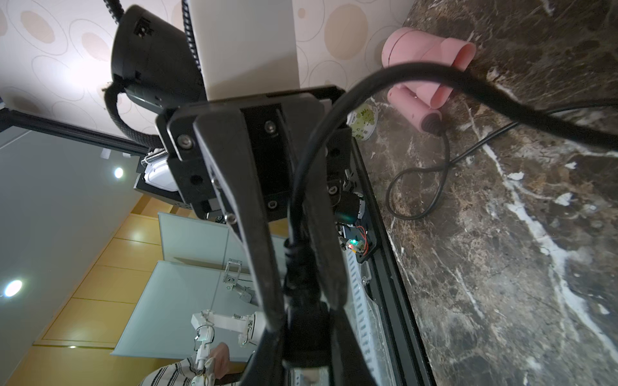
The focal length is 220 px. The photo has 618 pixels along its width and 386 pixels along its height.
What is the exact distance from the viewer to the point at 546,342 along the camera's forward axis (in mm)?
160

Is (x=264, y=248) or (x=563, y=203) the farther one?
(x=563, y=203)

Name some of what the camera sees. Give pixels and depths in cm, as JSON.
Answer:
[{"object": "plug", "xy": [303, 314], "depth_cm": 7.8}]

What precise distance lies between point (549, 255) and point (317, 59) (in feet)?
1.806

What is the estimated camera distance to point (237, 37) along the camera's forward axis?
0.314 feet

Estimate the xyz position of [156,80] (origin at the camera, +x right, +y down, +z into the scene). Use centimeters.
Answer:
(-10.5, -7.2, 14.9)

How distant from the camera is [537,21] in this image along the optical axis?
0.212 m

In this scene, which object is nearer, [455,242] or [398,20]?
[455,242]

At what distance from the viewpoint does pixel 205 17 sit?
0.286 feet

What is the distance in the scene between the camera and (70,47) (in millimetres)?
523

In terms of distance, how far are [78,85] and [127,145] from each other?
0.558 feet

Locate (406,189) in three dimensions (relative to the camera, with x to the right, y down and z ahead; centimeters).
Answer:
(15.6, -0.4, 34.0)

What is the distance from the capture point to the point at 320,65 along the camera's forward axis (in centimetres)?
55.8

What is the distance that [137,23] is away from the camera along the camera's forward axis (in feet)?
0.458

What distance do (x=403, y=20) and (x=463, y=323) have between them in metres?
0.575

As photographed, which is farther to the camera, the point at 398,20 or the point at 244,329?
the point at 244,329

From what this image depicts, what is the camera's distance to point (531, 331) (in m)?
0.169

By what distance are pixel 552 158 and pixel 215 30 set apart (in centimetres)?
26.1
